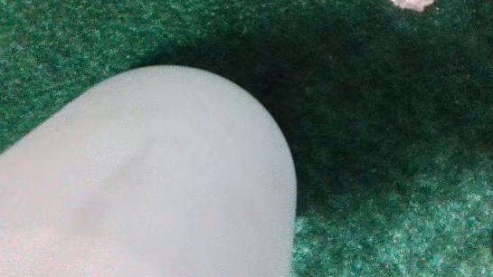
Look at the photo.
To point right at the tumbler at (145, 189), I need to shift 28 mm left and 24 mm up.
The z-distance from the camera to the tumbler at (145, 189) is 91 mm.
